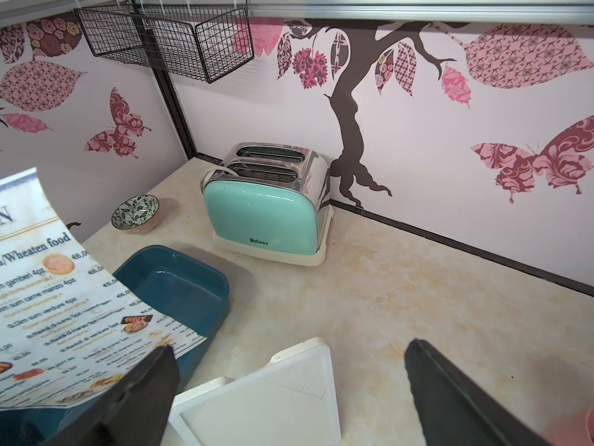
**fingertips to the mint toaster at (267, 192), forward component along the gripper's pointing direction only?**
0.372 m from the fingertips.

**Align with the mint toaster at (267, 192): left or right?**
Left!

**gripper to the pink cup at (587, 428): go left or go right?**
Right, as far as I can tell.

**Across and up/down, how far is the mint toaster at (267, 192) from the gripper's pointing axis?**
It's 0.049 m left and 0.083 m down in the gripper's frame.

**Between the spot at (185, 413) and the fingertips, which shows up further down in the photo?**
The spot at (185, 413) is further down in the photo.

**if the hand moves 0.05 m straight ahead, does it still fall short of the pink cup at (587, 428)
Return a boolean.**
True

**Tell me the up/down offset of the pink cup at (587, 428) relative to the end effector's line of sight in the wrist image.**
0.238 m down relative to the gripper axis.

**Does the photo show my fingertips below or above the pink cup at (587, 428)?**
In the photo, the fingertips are above the pink cup at (587, 428).

